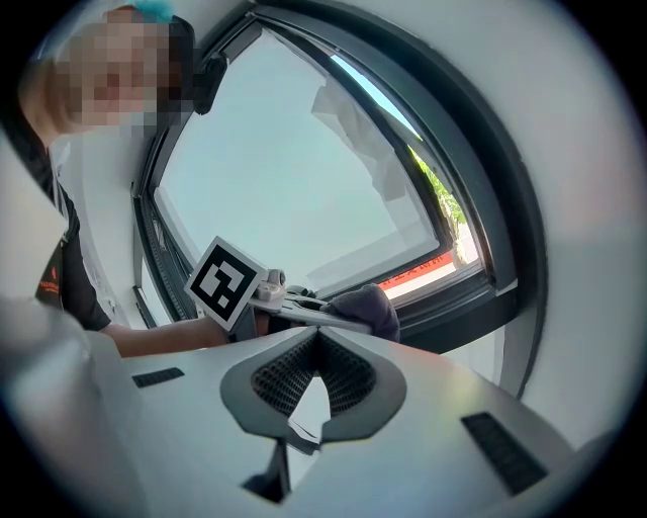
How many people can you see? Just one.
Depth-wise, which is further back, the point at (259, 120) or the point at (369, 322)? The point at (259, 120)
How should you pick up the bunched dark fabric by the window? Close your gripper on a raised fold and lift it slowly so it doesn't snag.
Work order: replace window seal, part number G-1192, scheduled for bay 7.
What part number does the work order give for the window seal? G-1192
Which one is closer to the lens, the cloth at (370, 309) or the point at (317, 283), in this image? The cloth at (370, 309)
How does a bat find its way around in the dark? Many bats make high-pitched calls and listen for the echoes.
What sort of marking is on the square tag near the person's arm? It has a blocky black-and-white pattern, like a fiducial marker.
